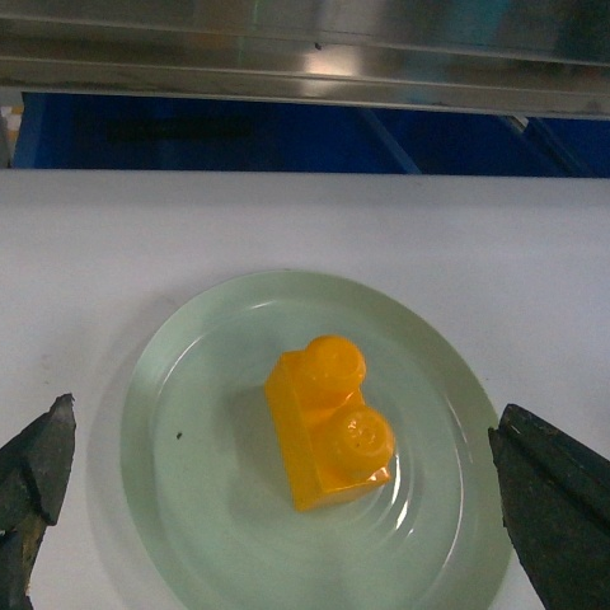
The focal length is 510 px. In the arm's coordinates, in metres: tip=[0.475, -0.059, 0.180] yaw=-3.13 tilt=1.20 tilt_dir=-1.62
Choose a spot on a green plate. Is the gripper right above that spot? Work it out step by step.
Green plate: pixel (198, 508)
Going straight down, the gripper lands at: (214, 576)
Offset right in the picture ≈ -0.008 m
Offset up in the picture ≈ 0.026 m
Picture right, in the arm's axes = (cos(yaw), sin(yaw)) = (cos(-3.13), sin(-3.13)) = (-1.000, -0.012)
Picture up, in the arm's axes = (-sin(yaw), cos(yaw)) = (0.012, -1.000)
Move = offset right · picture right + offset up · picture up = -0.008 · (-1.000, -0.012) + 0.026 · (0.012, -1.000) = (0.008, -0.026) m
Target = tip + move = (0.475, -0.059) + (0.008, -0.026) = (0.483, -0.085) m
Distance to move = √(0.008² + (-0.026)²) = 0.027 m
Lined up (within 0.02 m)? 0.027 ≥ 0.02, so no
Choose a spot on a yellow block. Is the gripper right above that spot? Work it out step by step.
Yellow block: pixel (328, 426)
Going straight down, the gripper lands at: (214, 576)
Offset right in the picture ≈ 0.041 m
Offset up in the picture ≈ 0.047 m
Picture right, in the arm's axes = (cos(yaw), sin(yaw)) = (cos(-3.13), sin(-3.13)) = (-1.000, -0.012)
Picture up, in the arm's axes = (-sin(yaw), cos(yaw)) = (0.012, -1.000)
Move = offset right · picture right + offset up · picture up = 0.041 · (-1.000, -0.012) + 0.047 · (0.012, -1.000) = (-0.040, -0.047) m
Target = tip + move = (0.475, -0.059) + (-0.040, -0.047) = (0.435, -0.106) m
Distance to move = √((-0.040)² + (-0.047)²) = 0.062 m
Lined up (within 0.02 m)? 0.062 ≥ 0.02, so no
